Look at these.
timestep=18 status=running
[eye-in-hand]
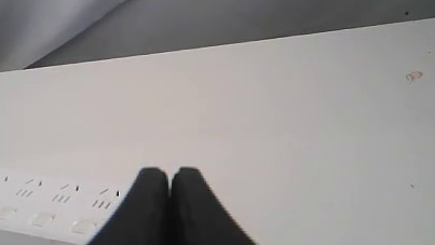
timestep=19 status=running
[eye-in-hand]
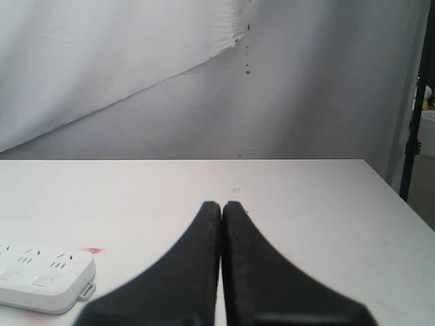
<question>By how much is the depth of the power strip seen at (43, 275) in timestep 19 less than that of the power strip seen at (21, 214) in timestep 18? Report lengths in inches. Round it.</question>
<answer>3</answer>
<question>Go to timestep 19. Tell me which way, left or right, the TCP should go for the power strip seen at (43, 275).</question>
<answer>left</answer>
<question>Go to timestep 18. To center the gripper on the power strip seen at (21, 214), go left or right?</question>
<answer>left</answer>
